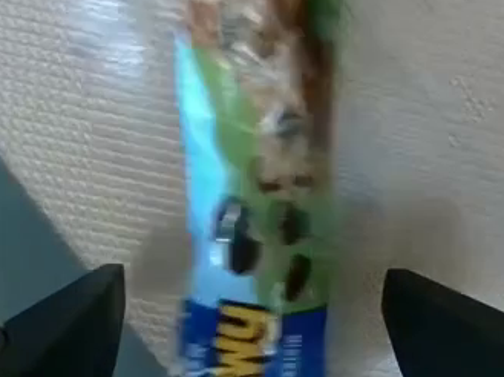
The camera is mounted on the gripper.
**For the blue-and-green wrapped bar seen at [255, 233], give the up-or-down offset from the gripper's boresight in the wrist image. Use a full sentence.**
To bring the jaws onto the blue-and-green wrapped bar seen at [255, 233] vertically in the wrist view, the gripper should travel 1.5 centimetres up.

**Side offset from my fingertips to the blue-and-green wrapped bar seen at [255, 233]? Use a full sentence.**
For the fingers to line up with the blue-and-green wrapped bar seen at [255, 233], the hand should shift 0.3 centimetres to the left.

**i need the depth for the blue-and-green wrapped bar seen at [255, 233]
Use a full sentence.**
The estimated depth of the blue-and-green wrapped bar seen at [255, 233] from the camera is 10.2 centimetres.

